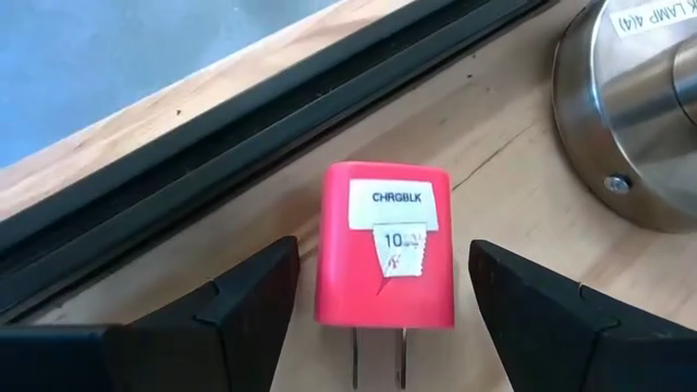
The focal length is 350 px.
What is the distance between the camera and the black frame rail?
about 99 mm
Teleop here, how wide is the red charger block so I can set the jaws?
about 32 mm
